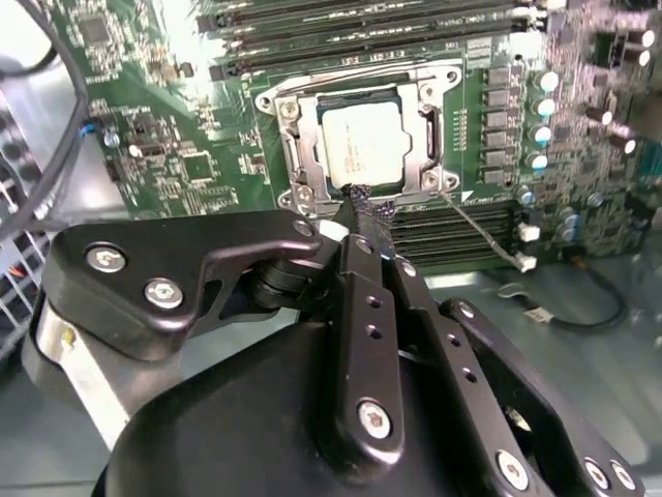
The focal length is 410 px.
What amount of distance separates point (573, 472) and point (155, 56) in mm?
226

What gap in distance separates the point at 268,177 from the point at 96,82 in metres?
0.099

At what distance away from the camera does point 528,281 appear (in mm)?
247

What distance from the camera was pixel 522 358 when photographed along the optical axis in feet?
0.347

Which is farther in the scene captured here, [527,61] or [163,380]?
[527,61]

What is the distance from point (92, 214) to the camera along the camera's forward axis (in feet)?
0.863

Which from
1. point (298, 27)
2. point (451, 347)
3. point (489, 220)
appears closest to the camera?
point (451, 347)

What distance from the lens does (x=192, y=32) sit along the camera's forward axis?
19.4 cm

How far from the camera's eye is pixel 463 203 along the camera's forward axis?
9.28 inches

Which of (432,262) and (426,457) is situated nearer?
(426,457)

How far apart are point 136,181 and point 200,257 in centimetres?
17.8

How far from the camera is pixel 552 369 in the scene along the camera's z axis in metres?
0.193

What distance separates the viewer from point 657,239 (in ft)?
0.748

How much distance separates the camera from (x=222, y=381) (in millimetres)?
65

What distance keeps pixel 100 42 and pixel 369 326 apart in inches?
7.92

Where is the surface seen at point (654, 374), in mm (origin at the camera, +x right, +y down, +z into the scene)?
(145, 57, 181)

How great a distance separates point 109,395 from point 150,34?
18.8 cm

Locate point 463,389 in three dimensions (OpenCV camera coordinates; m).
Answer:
(0.025, 0.027, 0.077)

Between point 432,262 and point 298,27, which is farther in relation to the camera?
point 432,262

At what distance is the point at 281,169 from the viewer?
0.228 meters

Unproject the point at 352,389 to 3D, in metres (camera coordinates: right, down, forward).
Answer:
(0.004, 0.023, 0.065)

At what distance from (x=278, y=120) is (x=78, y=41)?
0.103 meters

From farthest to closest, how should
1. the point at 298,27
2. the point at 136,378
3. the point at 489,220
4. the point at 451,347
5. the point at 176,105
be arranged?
the point at 489,220, the point at 176,105, the point at 298,27, the point at 451,347, the point at 136,378
